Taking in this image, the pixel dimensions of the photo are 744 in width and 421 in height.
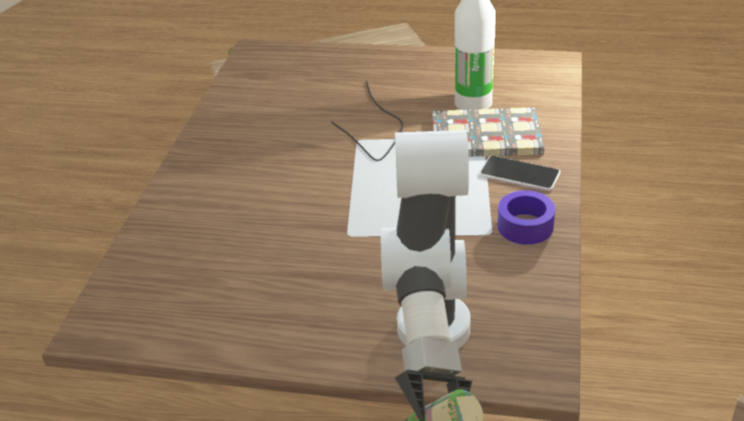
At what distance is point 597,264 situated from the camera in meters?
2.932

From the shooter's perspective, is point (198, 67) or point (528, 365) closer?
point (528, 365)

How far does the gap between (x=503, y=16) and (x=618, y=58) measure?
0.646m

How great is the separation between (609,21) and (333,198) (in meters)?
2.783

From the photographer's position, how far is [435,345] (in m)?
1.306

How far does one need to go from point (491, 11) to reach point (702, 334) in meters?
1.268

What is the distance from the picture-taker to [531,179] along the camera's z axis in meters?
1.886

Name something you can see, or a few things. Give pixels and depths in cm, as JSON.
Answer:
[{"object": "phone", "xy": [520, 173], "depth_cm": 190.5}, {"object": "book", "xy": [495, 130], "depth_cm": 201.7}]

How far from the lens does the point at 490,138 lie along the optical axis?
199.4cm

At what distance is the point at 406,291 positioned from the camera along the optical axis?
4.417ft

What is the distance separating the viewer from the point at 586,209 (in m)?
3.159

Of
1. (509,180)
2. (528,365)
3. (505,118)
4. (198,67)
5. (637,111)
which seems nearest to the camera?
(528,365)

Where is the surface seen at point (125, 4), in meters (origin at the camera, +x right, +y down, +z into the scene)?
(-1.270, -1.061, 4.679)

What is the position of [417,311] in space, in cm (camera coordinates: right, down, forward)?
(6.6, 14.8, 132.8)

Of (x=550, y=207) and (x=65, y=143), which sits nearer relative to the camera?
(x=550, y=207)

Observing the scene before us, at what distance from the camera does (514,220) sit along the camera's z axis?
1.721 meters

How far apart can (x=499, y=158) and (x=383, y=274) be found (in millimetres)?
673

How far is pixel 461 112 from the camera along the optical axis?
6.830 feet
